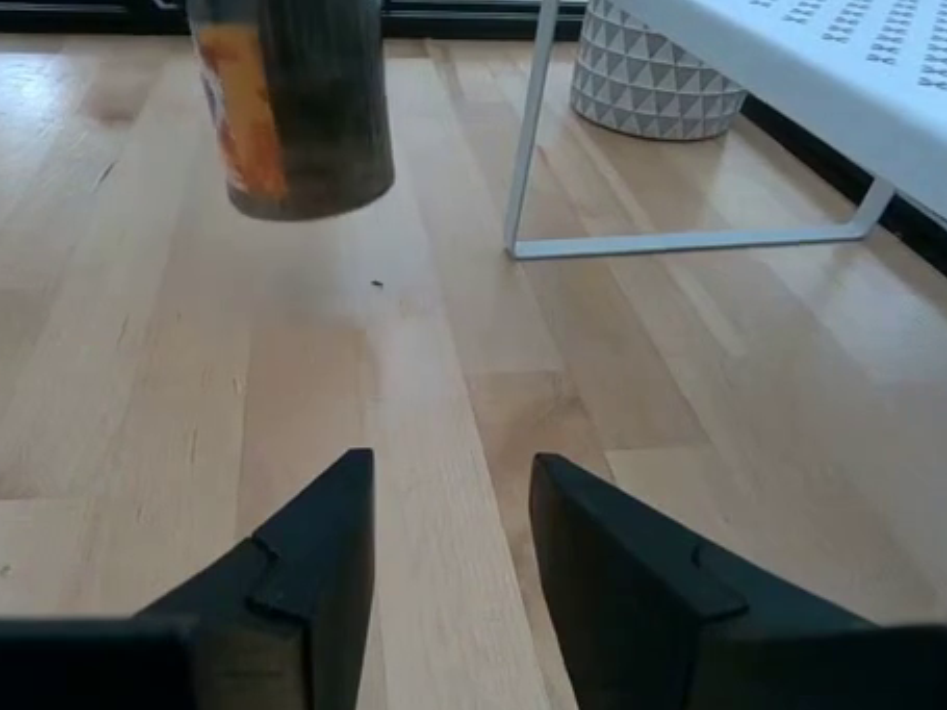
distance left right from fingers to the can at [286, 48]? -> left: 51 millimeters
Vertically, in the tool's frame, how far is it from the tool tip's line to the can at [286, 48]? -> up: 79 millimeters
